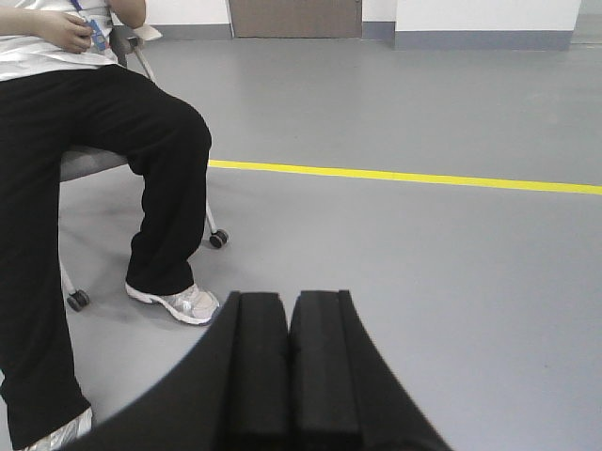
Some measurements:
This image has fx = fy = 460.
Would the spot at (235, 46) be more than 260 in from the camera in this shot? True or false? False
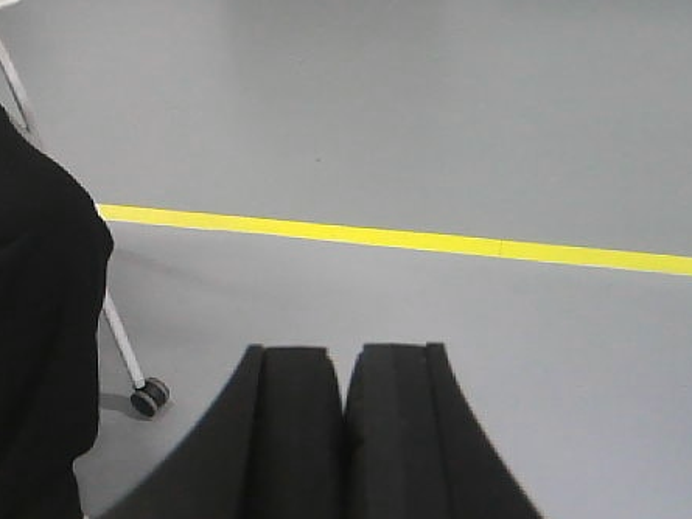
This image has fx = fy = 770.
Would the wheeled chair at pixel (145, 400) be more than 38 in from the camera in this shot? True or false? True
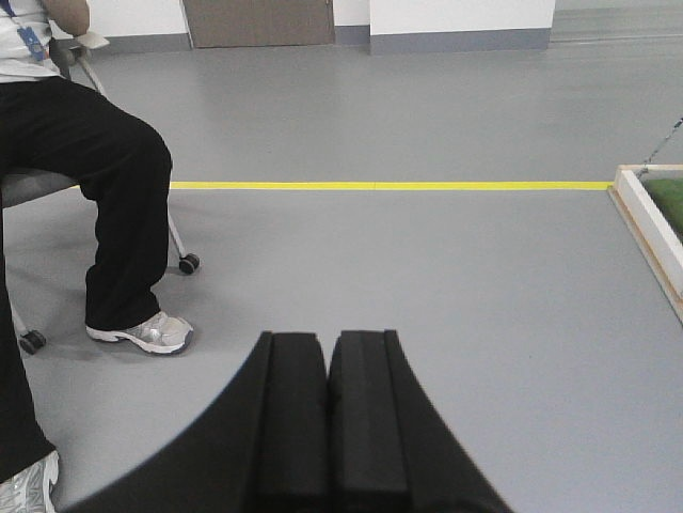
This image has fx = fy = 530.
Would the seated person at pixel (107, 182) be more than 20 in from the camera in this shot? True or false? True
